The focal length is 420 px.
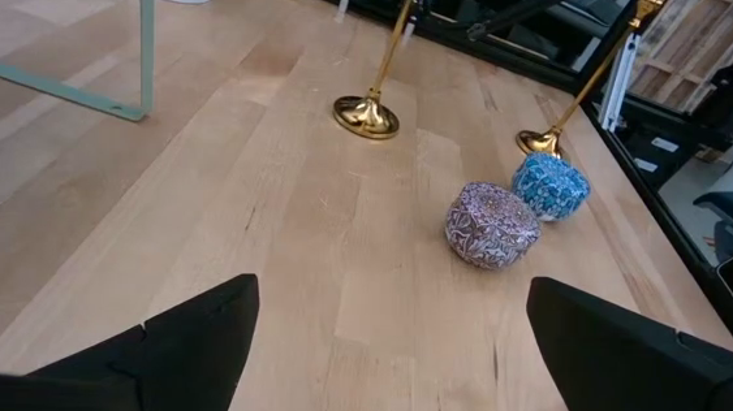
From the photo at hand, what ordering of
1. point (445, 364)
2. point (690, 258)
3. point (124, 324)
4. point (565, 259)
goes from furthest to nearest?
1. point (690, 258)
2. point (565, 259)
3. point (445, 364)
4. point (124, 324)

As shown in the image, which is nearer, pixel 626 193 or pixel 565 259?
pixel 565 259

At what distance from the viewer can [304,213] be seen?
0.292 m

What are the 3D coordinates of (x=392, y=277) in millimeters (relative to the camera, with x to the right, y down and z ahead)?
(17, 47, 275)

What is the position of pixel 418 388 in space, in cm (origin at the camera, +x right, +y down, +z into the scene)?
(2.8, 9.8, 22.2)

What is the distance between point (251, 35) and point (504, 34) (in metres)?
0.485

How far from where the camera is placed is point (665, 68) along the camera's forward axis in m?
0.745

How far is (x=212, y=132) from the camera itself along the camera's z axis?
326mm

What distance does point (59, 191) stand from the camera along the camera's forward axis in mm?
236

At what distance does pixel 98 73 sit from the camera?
33.2cm

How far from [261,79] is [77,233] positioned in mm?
241

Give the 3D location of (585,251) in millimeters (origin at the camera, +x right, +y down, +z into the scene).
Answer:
(195, 42, 379)

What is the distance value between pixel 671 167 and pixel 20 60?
0.965 meters

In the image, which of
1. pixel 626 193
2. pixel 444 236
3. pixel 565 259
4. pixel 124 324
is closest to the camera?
pixel 124 324

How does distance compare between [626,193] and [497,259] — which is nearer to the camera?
[497,259]

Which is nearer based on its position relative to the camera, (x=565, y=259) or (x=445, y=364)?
(x=445, y=364)

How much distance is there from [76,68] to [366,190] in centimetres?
25.1

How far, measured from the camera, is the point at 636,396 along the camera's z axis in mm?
71

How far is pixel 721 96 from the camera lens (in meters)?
0.749

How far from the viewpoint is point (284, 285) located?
0.241m

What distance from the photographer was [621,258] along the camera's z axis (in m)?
0.394

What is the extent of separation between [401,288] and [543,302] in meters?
0.176

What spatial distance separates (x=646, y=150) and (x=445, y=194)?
1.956 ft
